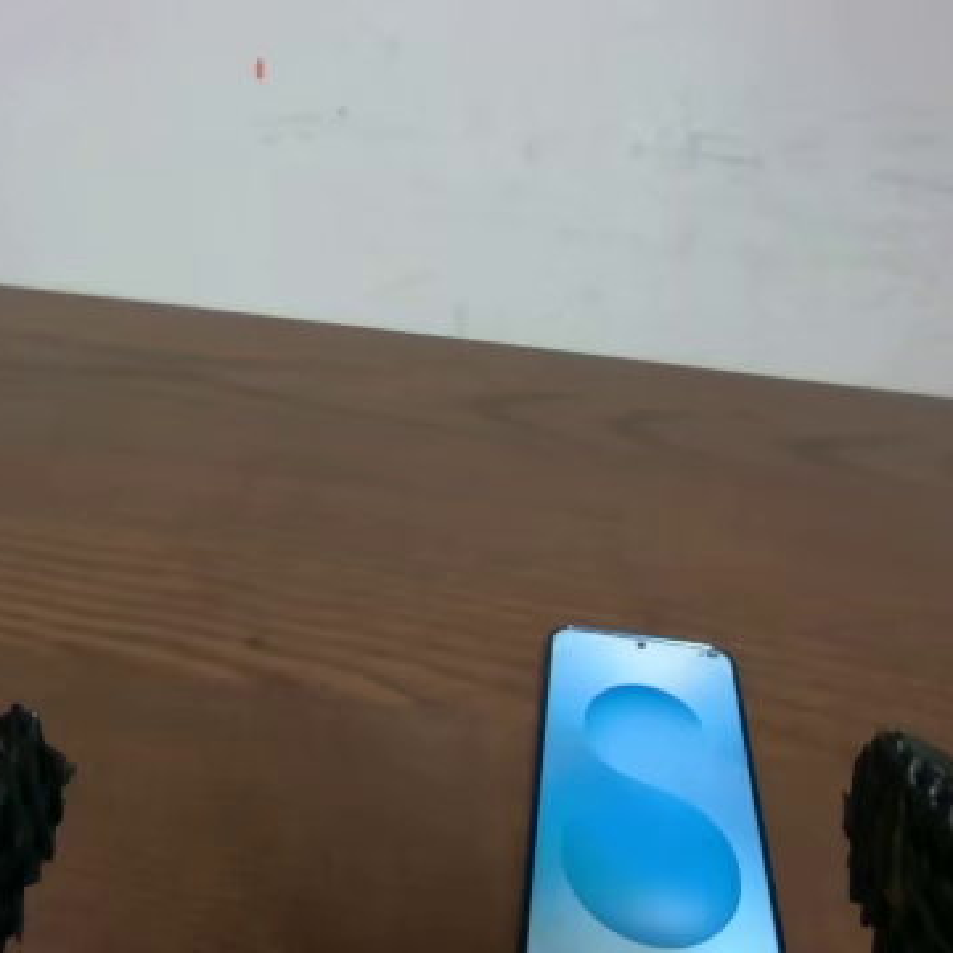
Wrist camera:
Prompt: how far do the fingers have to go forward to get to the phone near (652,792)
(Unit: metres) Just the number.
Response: 0.141

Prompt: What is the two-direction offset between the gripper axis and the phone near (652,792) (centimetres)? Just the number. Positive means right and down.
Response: (6.7, 14.9)

